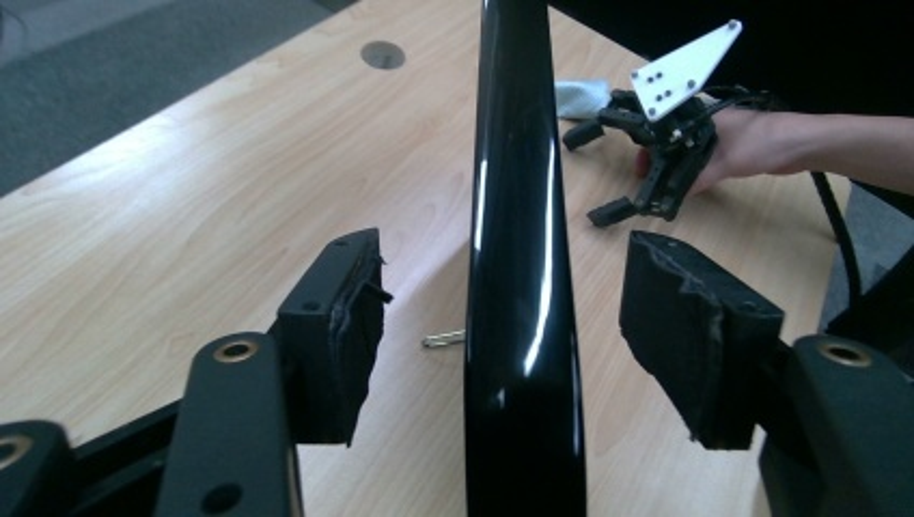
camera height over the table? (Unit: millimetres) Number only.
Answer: 338
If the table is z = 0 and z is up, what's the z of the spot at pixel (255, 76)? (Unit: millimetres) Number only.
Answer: 0
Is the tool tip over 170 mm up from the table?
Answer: yes
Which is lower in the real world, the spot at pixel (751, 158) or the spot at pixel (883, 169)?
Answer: spot at pixel (751, 158)
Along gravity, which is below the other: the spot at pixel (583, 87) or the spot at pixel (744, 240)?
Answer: spot at pixel (744, 240)
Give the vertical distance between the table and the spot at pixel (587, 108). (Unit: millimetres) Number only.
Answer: 20
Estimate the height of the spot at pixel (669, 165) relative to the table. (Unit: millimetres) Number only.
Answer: 71
